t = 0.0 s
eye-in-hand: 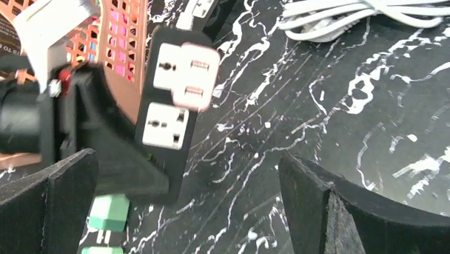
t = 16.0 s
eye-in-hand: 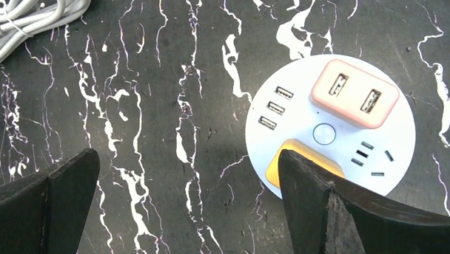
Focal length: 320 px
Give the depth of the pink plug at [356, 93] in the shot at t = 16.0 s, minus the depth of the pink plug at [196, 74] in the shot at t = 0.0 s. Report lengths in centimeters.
-4.6 cm
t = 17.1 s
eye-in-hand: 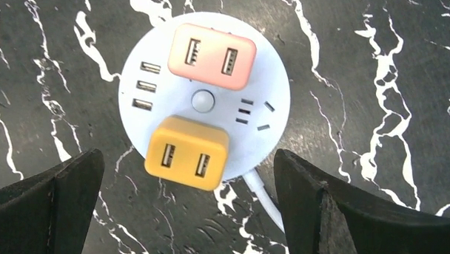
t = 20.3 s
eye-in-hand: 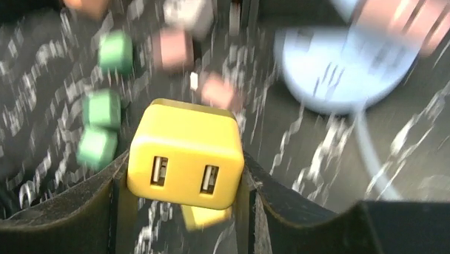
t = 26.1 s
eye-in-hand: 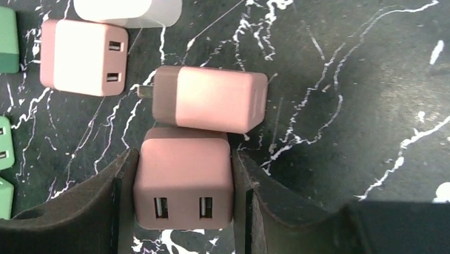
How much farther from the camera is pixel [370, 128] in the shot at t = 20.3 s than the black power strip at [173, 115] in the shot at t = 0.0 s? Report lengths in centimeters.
5.9 cm
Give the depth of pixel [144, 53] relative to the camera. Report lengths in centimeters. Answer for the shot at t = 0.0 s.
47.2 cm
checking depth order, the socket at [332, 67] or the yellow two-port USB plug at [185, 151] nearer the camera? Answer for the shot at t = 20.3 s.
the yellow two-port USB plug
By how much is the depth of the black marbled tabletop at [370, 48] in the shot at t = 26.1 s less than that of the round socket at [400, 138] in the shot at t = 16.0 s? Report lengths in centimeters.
6.1 cm
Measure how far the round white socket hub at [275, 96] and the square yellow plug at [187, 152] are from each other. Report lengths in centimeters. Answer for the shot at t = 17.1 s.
7.1 cm
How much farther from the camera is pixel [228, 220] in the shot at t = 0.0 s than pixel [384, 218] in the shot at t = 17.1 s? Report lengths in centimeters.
27.8 cm
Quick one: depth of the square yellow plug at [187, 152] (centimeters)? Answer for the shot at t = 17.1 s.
16.3 cm
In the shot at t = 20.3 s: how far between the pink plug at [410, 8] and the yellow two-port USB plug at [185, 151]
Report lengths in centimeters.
17.3 cm
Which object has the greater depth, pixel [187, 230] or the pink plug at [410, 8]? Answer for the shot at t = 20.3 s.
pixel [187, 230]
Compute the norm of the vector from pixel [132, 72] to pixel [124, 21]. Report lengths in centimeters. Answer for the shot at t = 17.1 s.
4.7 cm
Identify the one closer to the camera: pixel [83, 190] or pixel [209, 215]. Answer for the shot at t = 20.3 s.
pixel [83, 190]
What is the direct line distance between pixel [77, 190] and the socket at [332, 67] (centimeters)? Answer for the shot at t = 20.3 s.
22.2 cm
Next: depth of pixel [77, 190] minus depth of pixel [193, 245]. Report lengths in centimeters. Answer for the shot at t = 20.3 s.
-26.4 cm
